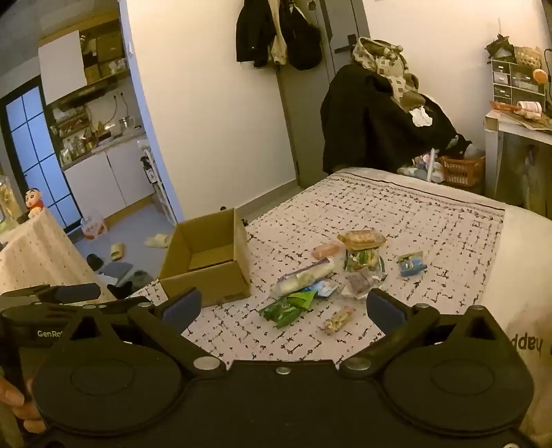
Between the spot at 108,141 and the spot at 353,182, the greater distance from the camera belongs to the spot at 108,141.
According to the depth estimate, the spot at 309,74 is 141.3 cm from the camera.
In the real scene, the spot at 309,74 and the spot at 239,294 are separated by 145.8 cm, point to point.
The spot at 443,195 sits 61.0 cm from the camera.
